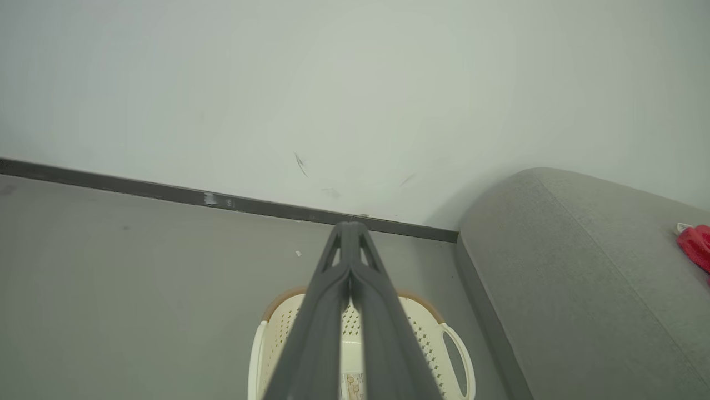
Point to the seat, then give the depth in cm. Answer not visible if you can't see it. (578, 278), 39.5 centimeters
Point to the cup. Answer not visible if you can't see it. not visible
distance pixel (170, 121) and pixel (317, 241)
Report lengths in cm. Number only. 38.5
